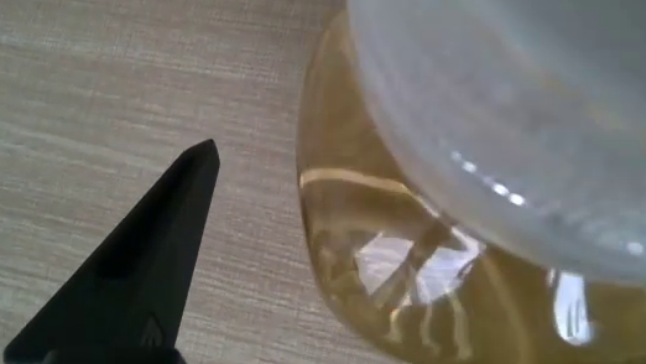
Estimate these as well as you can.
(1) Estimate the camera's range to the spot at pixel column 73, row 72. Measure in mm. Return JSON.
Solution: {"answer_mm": 226}
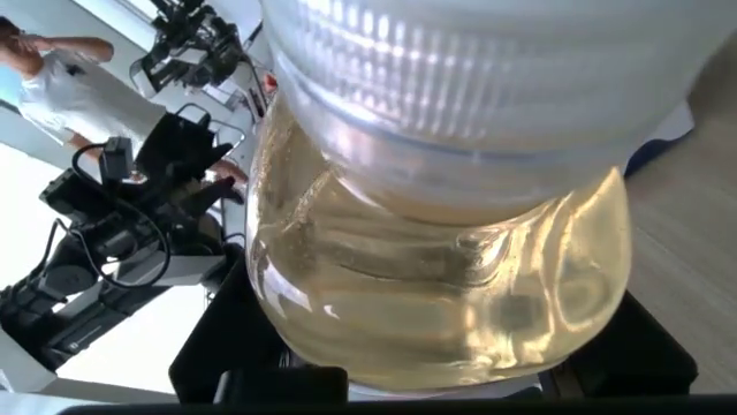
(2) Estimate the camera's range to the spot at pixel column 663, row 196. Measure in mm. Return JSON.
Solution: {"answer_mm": 386}
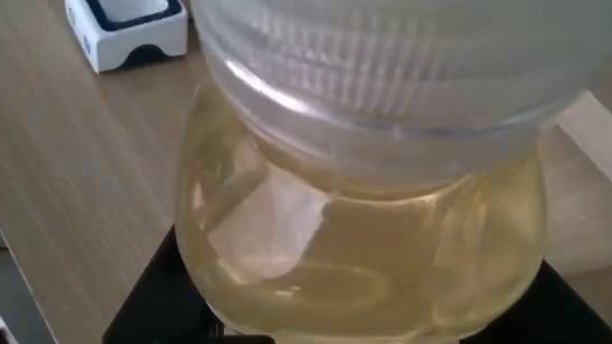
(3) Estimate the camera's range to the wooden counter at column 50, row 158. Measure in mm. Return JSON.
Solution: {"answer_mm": 345}
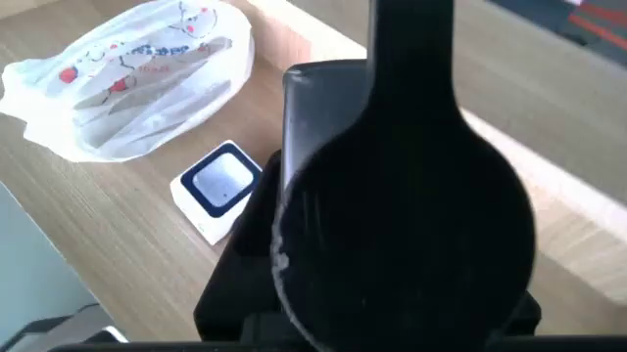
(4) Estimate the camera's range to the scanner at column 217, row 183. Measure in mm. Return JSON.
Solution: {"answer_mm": 435}
